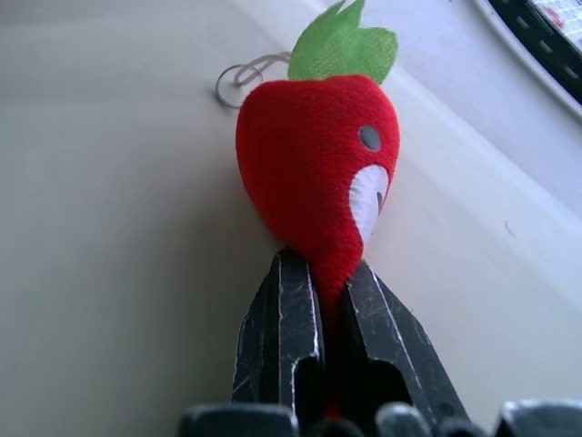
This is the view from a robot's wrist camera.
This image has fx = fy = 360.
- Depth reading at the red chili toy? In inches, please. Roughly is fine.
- About 3in
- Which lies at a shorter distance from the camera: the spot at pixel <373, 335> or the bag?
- Not in frame
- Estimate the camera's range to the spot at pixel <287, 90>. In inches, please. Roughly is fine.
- About 4in
